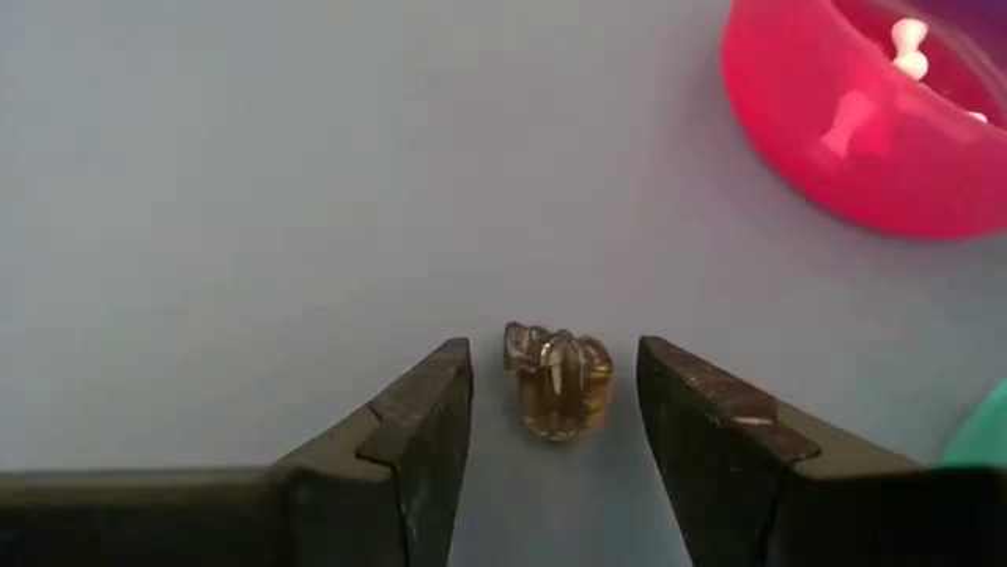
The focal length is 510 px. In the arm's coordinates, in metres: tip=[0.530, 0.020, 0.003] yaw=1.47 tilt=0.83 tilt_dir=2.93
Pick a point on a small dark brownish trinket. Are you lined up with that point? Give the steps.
Small dark brownish trinket: at (557, 361)
Where the gripper would land, going straight down: (551, 368)
Error right in the image ≈ -0.001 m
Error up in the image ≈ -0.002 m
Image right, in the arm's axes = (cos(yaw), sin(yaw)) = (cos(1.47), sin(1.47)) = (0.101, 0.995)
Image up, in the arm's axes = (-sin(yaw), cos(yaw)) = (-0.995, 0.101)
Move = error right × image right + error up × image up = -0.001 × (0.101, 0.995) + (-0.002) × (-0.995, 0.101) = (0.002, -0.001) m
New position = tip + move = (0.530, 0.020) + (0.002, -0.001) = (0.532, 0.019) m
Distance to move = √(0.002² + (-0.001)²) = 0.002 m
Lined up (within 0.02 m)? 0.002 < 0.02, so yes
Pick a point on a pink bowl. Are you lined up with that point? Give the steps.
Pink bowl: at (869, 134)
Where the gripper would land, going straight down: (551, 368)
Error right in the image ≈ 0.066 m
Error up in the image ≈ 0.045 m
Image right, in the arm's axes = (cos(yaw), sin(yaw)) = (cos(1.47), sin(1.47)) = (0.101, 0.995)
Image up, in the arm's axes = (-sin(yaw), cos(yaw)) = (-0.995, 0.101)
Move = error right × image right + error up × image up = 0.066 × (0.101, 0.995) + 0.045 × (-0.995, 0.101) = (-0.038, 0.070) m
New position = tip + move = (0.530, 0.020) + (-0.038, 0.070) = (0.492, 0.090) m
Distance to move = √((-0.038)² + 0.070²) = 0.080 m
Lined up (within 0.02 m)? 0.080 ≥ 0.02, so no
